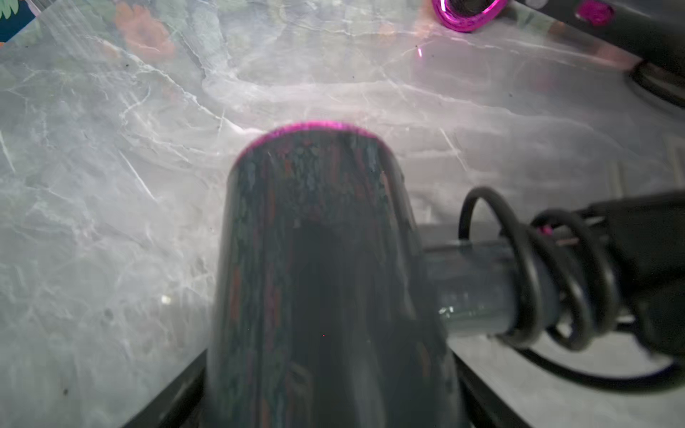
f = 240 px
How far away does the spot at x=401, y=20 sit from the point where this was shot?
25.9 centimetres
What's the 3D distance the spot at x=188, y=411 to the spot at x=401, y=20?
33.5 centimetres
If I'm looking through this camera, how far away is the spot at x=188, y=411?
7.0 centimetres
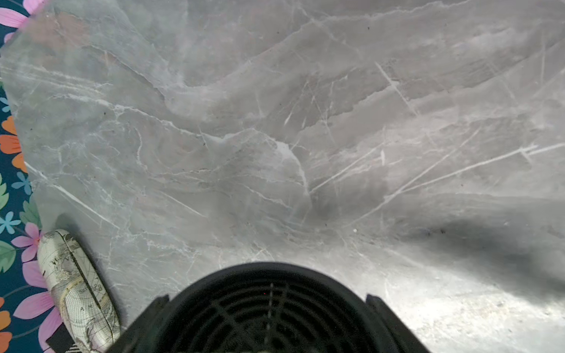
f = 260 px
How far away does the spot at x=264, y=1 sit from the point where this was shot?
23.1 centimetres
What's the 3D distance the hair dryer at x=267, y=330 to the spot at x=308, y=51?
20.6 centimetres
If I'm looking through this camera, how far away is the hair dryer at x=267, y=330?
7.7 centimetres
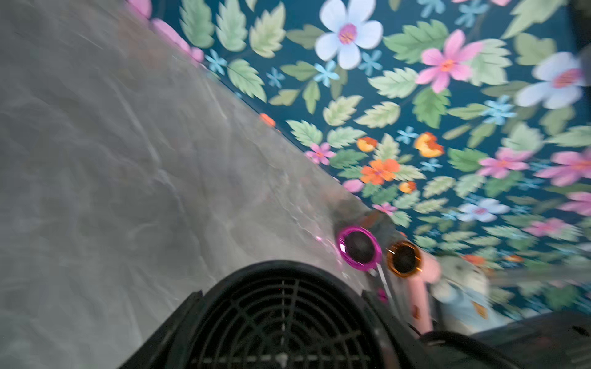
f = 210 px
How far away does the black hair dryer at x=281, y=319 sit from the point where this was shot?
7.3 centimetres
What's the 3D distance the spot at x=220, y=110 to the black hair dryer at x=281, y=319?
31.6 centimetres
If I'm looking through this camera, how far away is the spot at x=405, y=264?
45.0 centimetres
